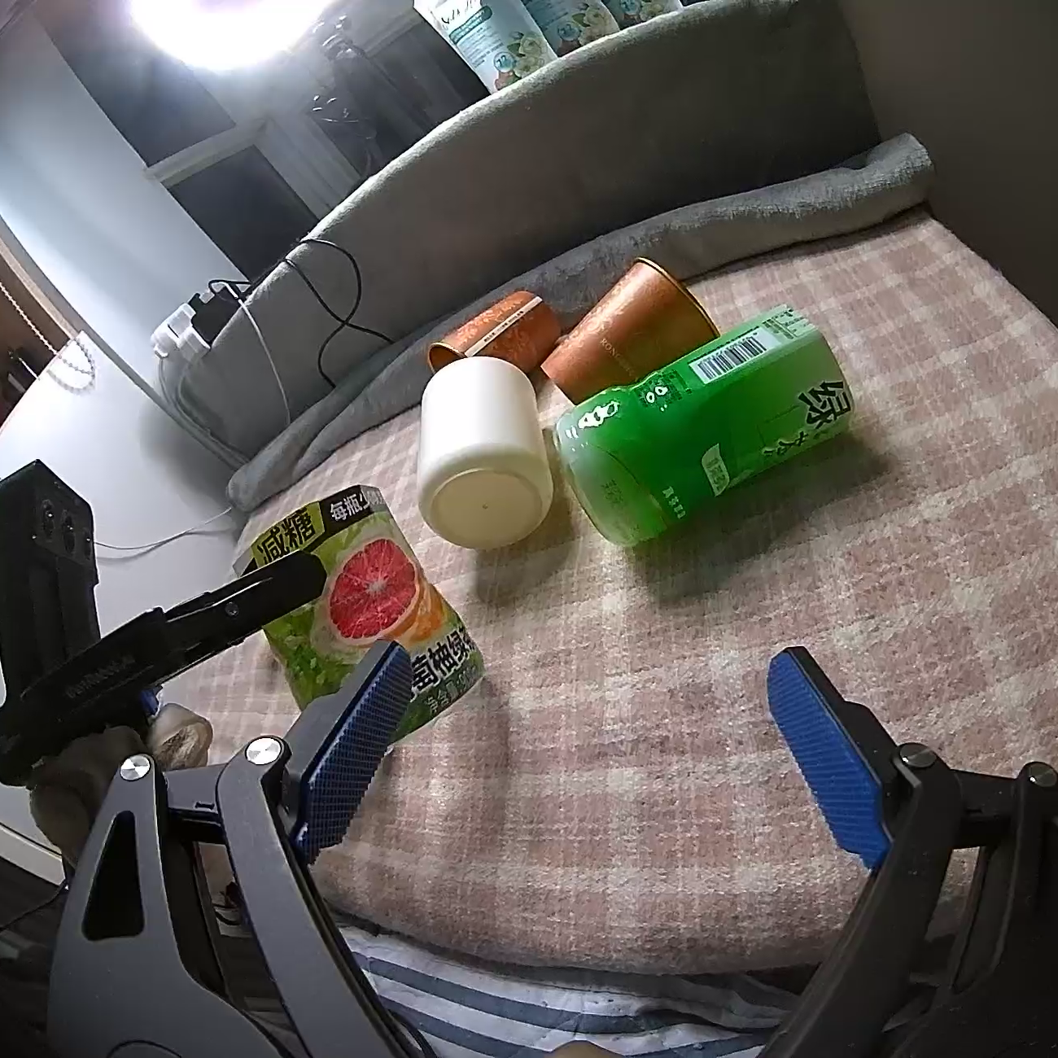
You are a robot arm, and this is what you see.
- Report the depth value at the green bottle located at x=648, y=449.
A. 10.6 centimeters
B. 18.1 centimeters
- B
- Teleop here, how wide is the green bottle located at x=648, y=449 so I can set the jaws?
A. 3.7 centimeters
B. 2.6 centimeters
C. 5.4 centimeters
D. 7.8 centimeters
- C
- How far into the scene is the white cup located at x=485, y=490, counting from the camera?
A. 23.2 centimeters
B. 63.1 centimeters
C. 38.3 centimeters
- A
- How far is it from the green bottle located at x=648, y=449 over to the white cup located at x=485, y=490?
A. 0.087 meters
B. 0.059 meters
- A
